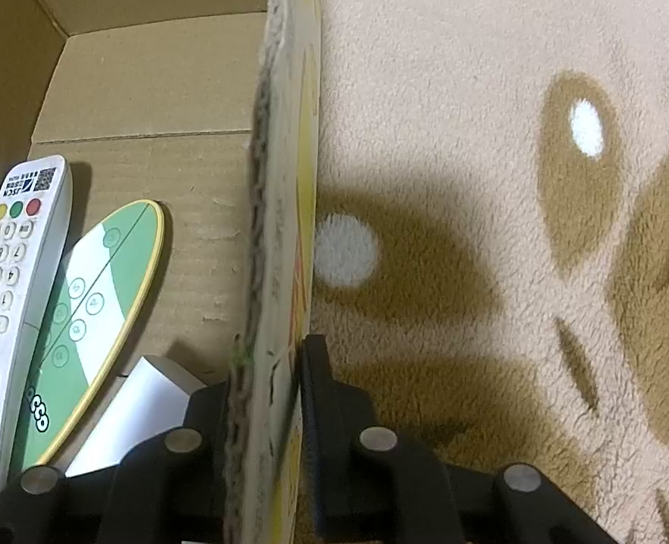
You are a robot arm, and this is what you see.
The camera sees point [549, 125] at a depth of 18.4 cm.
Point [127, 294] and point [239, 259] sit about 4.3 cm from each other.
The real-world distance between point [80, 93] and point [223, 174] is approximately 9.3 cm.
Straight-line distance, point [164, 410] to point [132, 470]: 6.2 cm.
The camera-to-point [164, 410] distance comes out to 12.8 cm.
